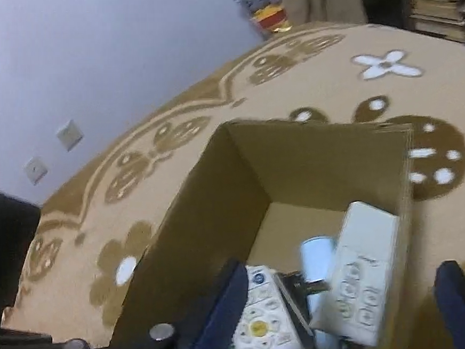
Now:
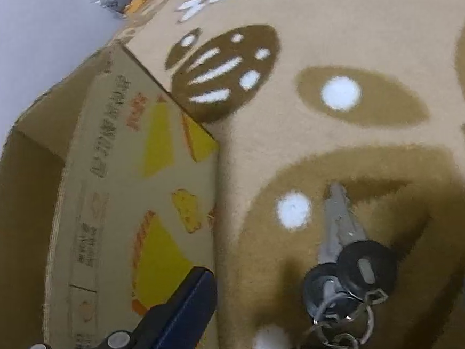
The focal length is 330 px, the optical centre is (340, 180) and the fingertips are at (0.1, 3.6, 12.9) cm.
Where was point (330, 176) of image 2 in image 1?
out of view
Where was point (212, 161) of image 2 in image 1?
[411, 234]
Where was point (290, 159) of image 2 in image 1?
out of view
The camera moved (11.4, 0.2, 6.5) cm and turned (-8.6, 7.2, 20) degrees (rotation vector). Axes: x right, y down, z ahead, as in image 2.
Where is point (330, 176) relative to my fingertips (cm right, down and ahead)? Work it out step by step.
Same point in image 1: out of view, so can't triangulate
Depth by eye ≈ 18.7 cm
Right of the camera = (x − centre x) × depth / focal length = (330 − 340) × 18.7 / 330 = -0.6 cm
Down from the camera = (y − centre y) × depth / focal length = (176 − 180) × 18.7 / 330 = -0.2 cm
From the fingertips = (right, down, depth) − fingertips = (-0.6, -0.2, 18.7) − (0.1, 3.6, 12.9) = (-0.7, -3.8, 5.8) cm
Is that point where the fingertips would close? no
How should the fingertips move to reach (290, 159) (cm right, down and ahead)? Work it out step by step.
Same point in image 1: out of view, so can't triangulate
Depth by eye ≈ 19.8 cm
Right of the camera = (x − centre x) × depth / focal length = (290 − 340) × 19.8 / 330 = -3.0 cm
Down from the camera = (y − centre y) × depth / focal length = (159 − 180) × 19.8 / 330 = -1.3 cm
From the fingertips = (right, down, depth) − fingertips = (-3.0, -1.3, 19.8) − (0.1, 3.6, 12.9) = (-3.1, -4.9, 6.9) cm
Is that point where the fingertips would close? no
